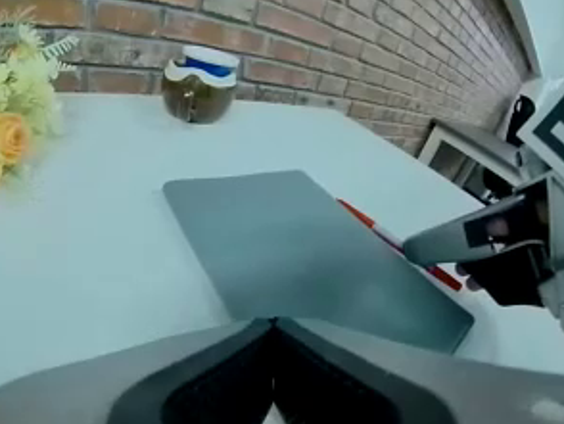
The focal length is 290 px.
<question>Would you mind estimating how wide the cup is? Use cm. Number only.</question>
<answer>8.9</answer>
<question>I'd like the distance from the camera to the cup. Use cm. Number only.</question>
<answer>33.3</answer>
